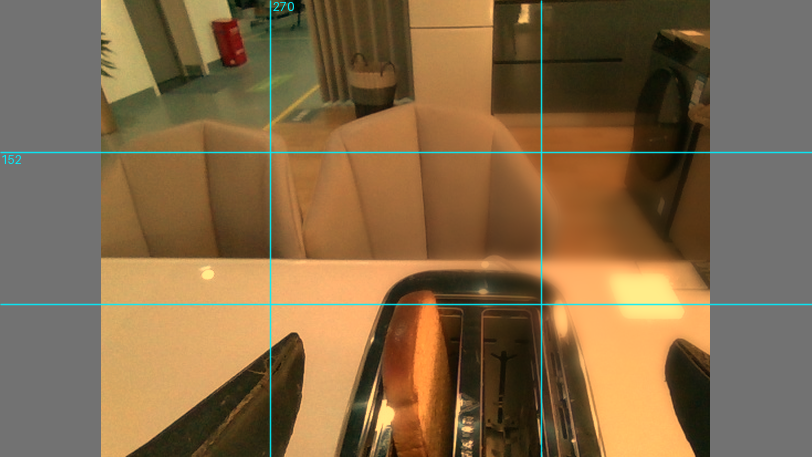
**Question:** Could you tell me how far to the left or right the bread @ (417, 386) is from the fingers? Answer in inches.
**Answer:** 1.0 inches to the left

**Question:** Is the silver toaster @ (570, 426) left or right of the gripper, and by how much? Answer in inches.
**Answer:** 2.4 inches to the right

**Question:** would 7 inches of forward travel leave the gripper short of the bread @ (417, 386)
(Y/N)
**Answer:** N

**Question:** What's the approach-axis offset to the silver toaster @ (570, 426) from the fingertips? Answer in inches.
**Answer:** 3.6 inches

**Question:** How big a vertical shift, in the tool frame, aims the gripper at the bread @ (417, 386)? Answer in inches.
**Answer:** 4.6 inches down

